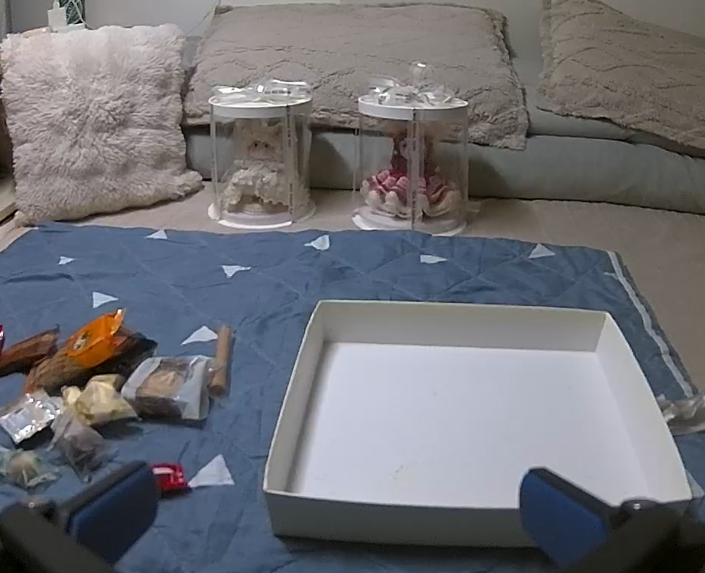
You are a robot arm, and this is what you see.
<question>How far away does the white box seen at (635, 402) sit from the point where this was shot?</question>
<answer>Roughly 47.0 centimeters.</answer>
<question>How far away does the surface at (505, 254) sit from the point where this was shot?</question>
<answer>Roughly 80.1 centimeters.</answer>
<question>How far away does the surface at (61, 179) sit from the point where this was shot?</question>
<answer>Roughly 88.6 centimeters.</answer>
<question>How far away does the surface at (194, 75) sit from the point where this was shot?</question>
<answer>Roughly 109.4 centimeters.</answer>
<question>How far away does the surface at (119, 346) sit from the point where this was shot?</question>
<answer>Roughly 52.2 centimeters.</answer>
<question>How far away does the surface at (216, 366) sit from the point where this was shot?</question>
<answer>Roughly 56.2 centimeters.</answer>
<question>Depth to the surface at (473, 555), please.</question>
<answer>Roughly 36.4 centimeters.</answer>
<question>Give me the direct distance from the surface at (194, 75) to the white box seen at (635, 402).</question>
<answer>Roughly 102.5 centimeters.</answer>
